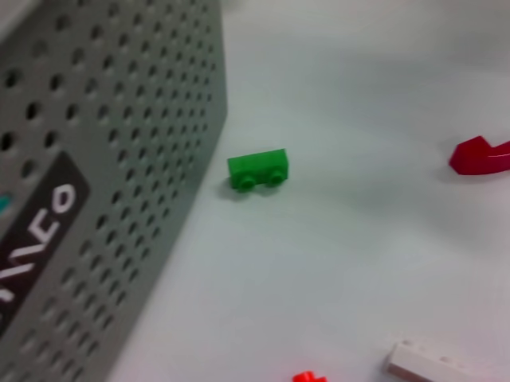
the green block grasp width (cm) = 1.8
